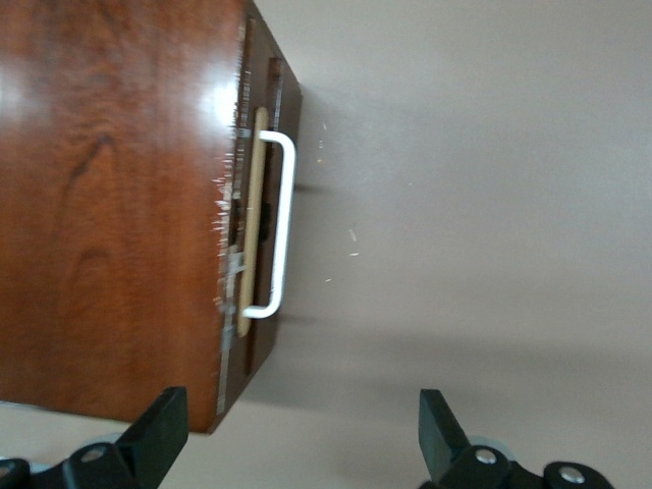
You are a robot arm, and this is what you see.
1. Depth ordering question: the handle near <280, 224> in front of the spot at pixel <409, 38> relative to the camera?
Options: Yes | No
Yes
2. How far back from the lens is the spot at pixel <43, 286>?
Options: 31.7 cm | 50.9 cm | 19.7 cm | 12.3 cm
31.7 cm
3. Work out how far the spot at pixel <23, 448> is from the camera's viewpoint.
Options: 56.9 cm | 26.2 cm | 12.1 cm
56.9 cm
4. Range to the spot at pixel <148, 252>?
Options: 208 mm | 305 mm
305 mm
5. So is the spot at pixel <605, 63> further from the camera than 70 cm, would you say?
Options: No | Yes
No
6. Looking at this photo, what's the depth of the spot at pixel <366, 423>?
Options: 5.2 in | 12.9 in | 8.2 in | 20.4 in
20.4 in
